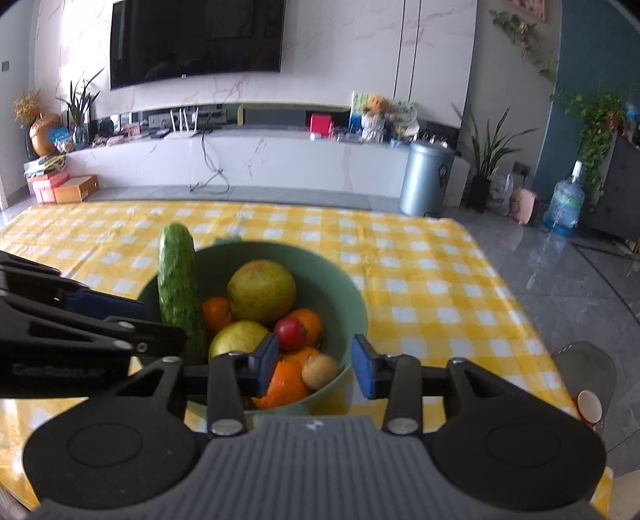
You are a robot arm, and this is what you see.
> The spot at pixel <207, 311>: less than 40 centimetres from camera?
Yes
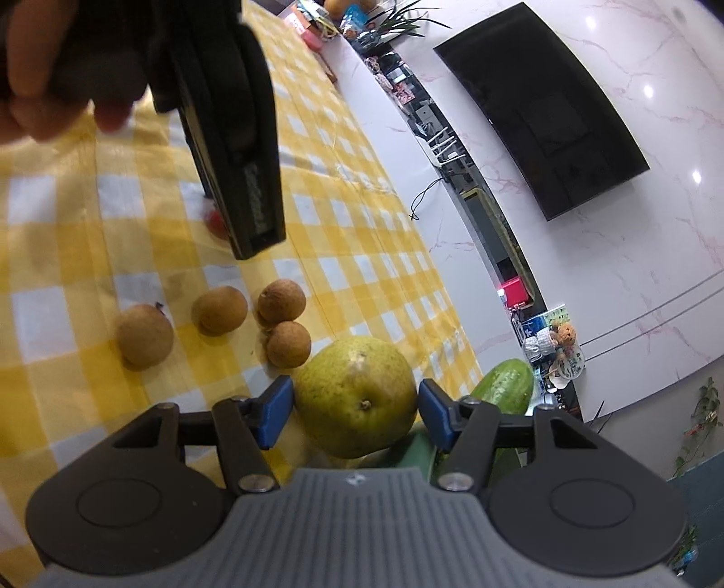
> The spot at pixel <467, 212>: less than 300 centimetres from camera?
Yes
